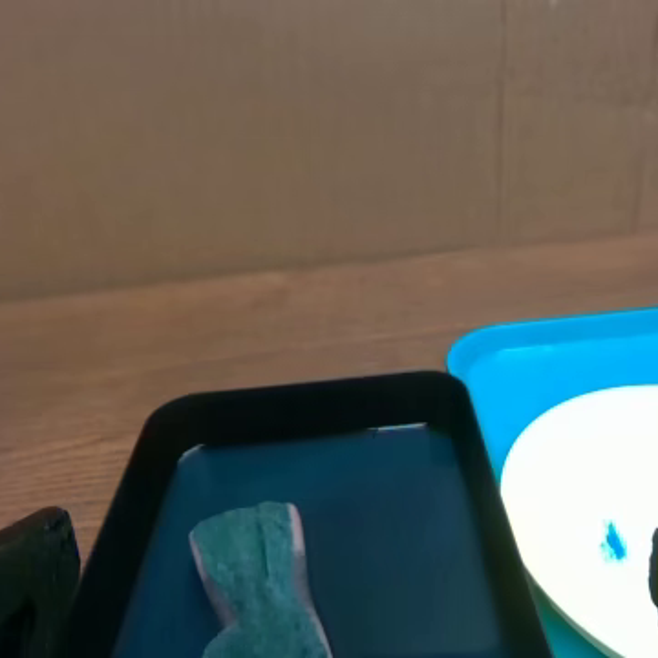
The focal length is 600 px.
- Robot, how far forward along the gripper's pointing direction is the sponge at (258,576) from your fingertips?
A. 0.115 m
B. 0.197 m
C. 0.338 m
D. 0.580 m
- A.
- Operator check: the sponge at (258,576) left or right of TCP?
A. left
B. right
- A.
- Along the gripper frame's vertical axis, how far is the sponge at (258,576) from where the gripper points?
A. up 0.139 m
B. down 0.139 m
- B.
